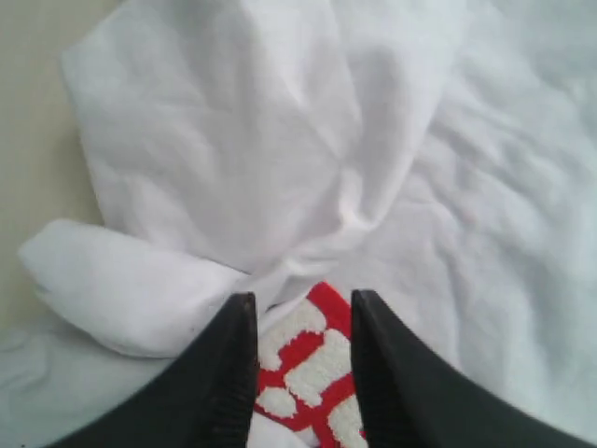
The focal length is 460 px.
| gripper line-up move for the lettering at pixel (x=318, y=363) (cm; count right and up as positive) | 1, -7 |
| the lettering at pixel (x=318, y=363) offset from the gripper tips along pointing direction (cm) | 7 |
